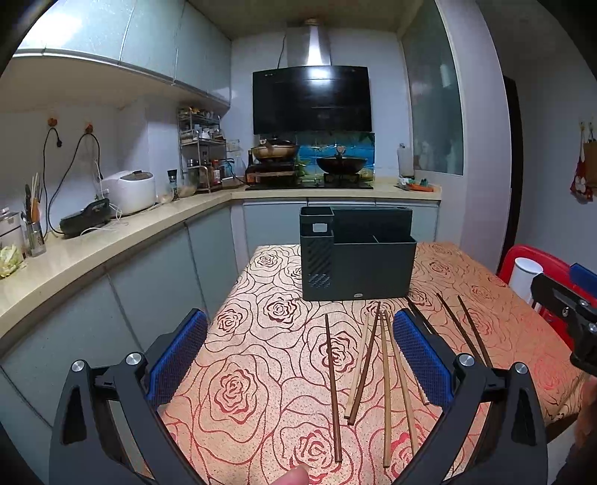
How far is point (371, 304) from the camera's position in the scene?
40.2 cm

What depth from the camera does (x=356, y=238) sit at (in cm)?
41.8

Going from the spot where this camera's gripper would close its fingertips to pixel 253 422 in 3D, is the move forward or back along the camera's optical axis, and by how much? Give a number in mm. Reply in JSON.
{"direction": "forward", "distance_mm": 63}

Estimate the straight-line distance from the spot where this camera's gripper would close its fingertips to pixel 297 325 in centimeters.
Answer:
24.4

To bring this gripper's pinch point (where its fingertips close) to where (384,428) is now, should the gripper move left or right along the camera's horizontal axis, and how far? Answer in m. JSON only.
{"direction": "right", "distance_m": 0.091}

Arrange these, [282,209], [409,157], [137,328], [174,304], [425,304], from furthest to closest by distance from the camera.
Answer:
[409,157], [282,209], [174,304], [137,328], [425,304]

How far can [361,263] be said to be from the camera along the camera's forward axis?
39.0 centimetres

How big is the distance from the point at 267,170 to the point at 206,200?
46.6cm

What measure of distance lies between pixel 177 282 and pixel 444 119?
150.5cm

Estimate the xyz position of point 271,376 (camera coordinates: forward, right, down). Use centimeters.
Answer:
(26.0, -3.3, 16.5)

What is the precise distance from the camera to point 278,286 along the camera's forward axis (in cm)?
47.8

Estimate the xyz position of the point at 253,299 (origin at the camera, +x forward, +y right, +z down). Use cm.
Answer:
(43.5, -8.6, 10.0)

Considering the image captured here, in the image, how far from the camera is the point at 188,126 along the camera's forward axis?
122.2 centimetres

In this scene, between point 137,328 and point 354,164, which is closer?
point 137,328

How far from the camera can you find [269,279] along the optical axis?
51.1cm

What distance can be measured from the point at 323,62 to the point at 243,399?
1877mm

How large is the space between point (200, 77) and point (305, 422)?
65.19 inches

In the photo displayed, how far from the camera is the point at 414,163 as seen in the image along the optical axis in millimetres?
1472

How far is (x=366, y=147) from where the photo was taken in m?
1.557

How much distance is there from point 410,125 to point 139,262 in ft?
6.141

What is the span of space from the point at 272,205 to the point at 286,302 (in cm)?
88.9

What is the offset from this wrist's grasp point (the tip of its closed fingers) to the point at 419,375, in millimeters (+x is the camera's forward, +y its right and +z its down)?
(-56, 50, 18)

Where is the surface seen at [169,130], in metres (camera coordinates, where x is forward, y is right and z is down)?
(1.123, -0.789, -0.726)

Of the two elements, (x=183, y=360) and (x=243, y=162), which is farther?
(x=243, y=162)

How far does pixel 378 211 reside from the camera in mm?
398

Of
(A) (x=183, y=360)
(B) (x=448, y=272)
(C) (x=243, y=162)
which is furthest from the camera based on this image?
(C) (x=243, y=162)

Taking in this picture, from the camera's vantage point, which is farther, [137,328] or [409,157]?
[409,157]
